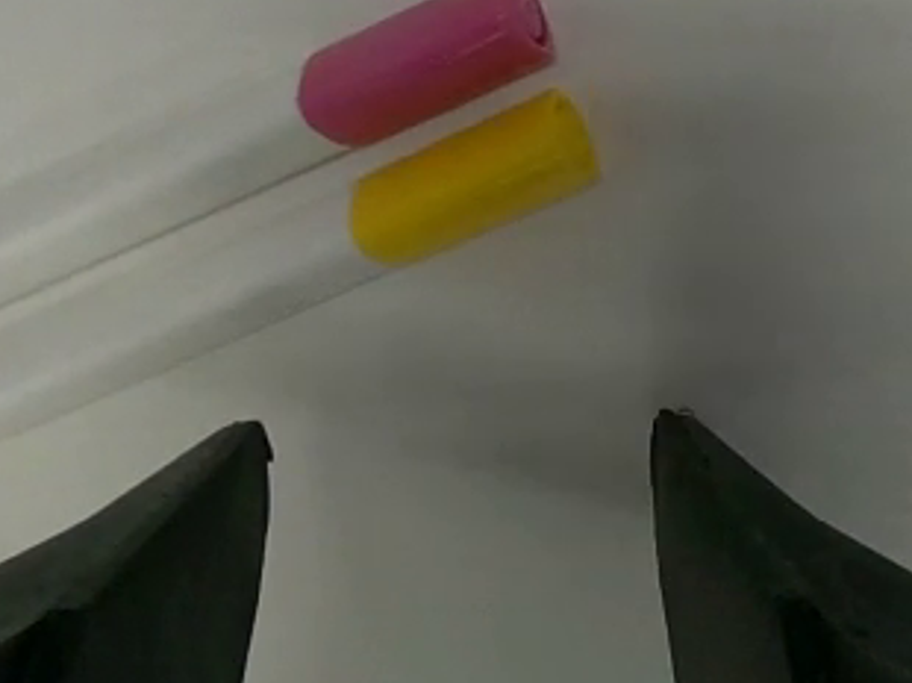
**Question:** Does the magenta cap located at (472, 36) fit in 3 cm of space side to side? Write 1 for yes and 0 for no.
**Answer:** 1

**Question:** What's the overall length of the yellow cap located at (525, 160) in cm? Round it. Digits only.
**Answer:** 3

